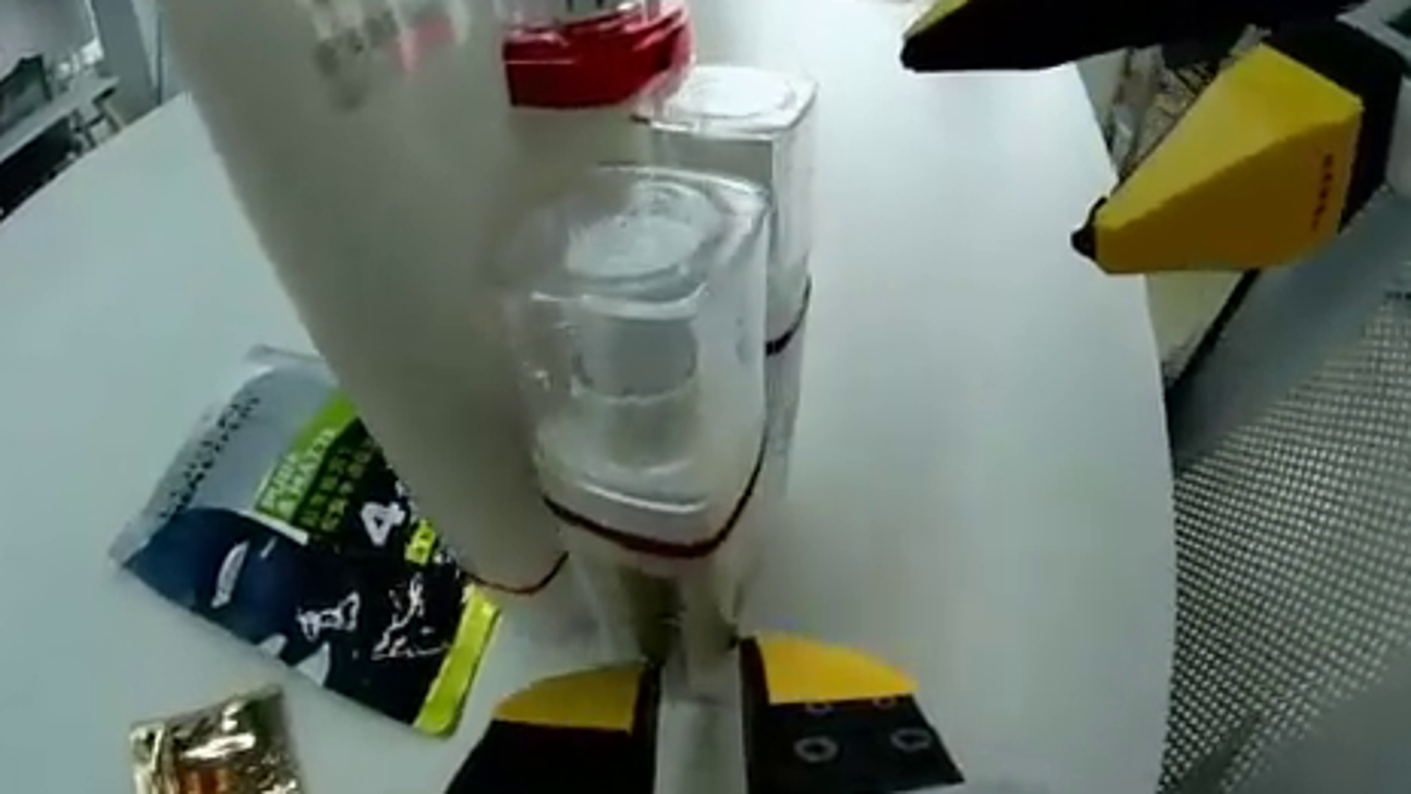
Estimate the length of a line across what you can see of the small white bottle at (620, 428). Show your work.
True size ~ 2.8 cm
Edge pixels: (534, 426), (762, 433)
Size in the image = sqrt((762 - 534)**2 + (433 - 426)**2) = 228 px
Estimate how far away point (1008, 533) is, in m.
0.167
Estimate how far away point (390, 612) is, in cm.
15.3
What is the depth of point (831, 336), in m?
0.232
